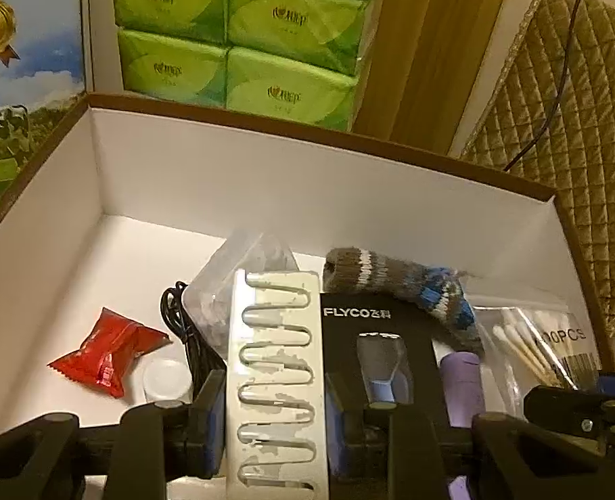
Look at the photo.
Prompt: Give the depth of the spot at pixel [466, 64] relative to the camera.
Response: 84.9cm from the camera.

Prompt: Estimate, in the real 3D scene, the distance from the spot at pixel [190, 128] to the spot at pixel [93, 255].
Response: Somewhere around 12.8cm.

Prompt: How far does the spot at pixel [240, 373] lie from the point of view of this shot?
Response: I'd say 13.6cm.

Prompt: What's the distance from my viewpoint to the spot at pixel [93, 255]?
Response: I'd estimate 36.8cm.

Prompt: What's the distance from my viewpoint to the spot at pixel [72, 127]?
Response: 30.5cm or so.

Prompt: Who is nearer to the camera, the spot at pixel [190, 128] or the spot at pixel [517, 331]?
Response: The spot at pixel [517, 331].

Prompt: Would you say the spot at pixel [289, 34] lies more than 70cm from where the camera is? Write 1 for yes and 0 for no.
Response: 0

